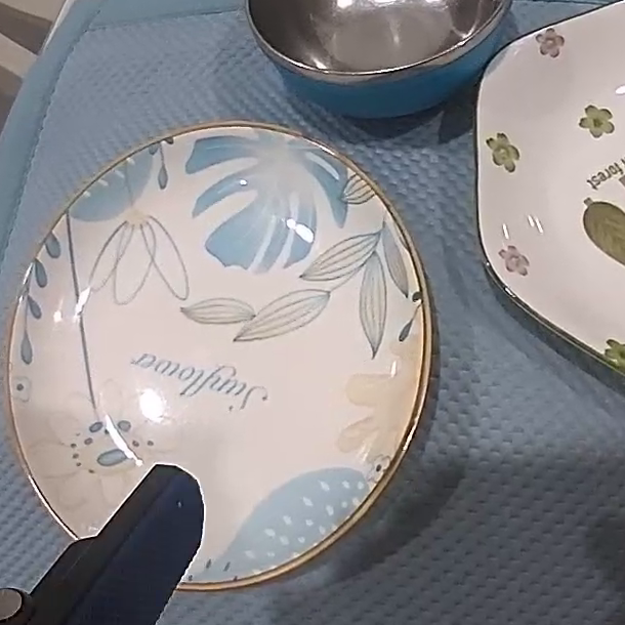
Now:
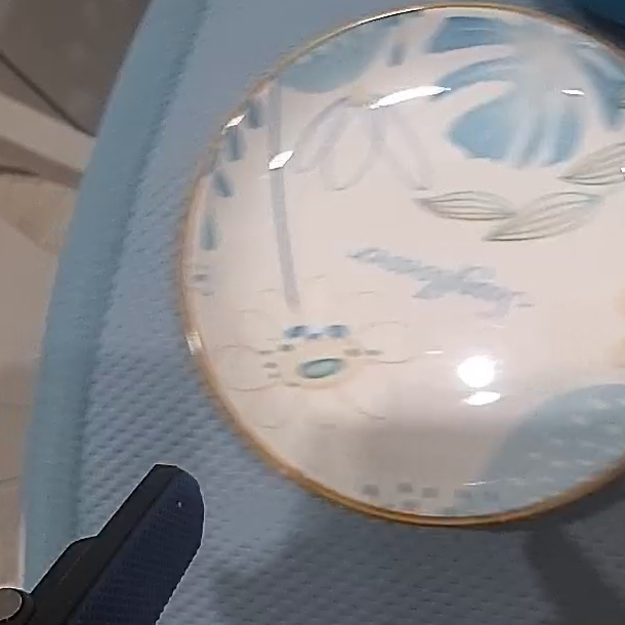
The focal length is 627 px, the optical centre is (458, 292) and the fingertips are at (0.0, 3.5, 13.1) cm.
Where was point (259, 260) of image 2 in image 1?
[64, 369]
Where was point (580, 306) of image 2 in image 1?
[310, 397]
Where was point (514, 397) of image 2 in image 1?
[254, 481]
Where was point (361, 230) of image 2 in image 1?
[138, 338]
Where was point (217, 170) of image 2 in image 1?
[29, 296]
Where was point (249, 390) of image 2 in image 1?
[58, 477]
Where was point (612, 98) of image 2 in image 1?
[338, 196]
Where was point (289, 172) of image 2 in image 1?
[84, 292]
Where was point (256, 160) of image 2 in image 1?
[58, 284]
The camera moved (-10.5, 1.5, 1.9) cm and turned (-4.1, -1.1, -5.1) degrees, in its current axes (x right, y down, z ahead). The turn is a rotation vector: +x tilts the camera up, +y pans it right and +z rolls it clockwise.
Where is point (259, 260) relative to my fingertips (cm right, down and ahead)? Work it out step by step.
Same point in image 1: (64, 369)
Lens distortion: too large to triangulate
Estimated depth ≈ 23.7 cm
Right of the camera ≈ -7.8 cm
Down from the camera ≈ -1.2 cm
Offset = (right, down, depth) - fingertips = (-7.8, -1.2, 23.7) - (0.0, 3.5, 13.1) = (-7.8, -4.7, 10.6) cm
Is that point where the fingertips would close? no
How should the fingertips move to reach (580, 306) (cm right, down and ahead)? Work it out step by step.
Same point in image 1: (310, 397)
Lens distortion: small
With the camera's turn undone = (310, 397) rotated by (4.1, 1.1, 5.1) degrees = (317, 338)
Shift in x = 317 - 580 = -263 px
Pixels from centre = 317 - 458 = -141 px
Depth = (focal length · move right - pixels from centre · move ahead) / shift = (627 · (-10.5) - (-141) · 1.9) / (-263) = (-6583.5 - (-267.9)) / (-263) = -6315.6 / (-263) = 24.0 cm
Right of the camera = (x - centre x) · depth / focal length = (580 - 458) · 24.0 / 627 = 4.7 cm
Down from the camera = (y - centre y) · depth / focal length = (306 - 292) · 24.0 / 627 = 0.5 cm
Offset = (right, down, depth) - fingertips = (4.7, 0.5, 24.0) - (0.0, 3.5, 13.1) = (4.7, -3.0, 10.9) cm
Is that point where the fingertips would close? no
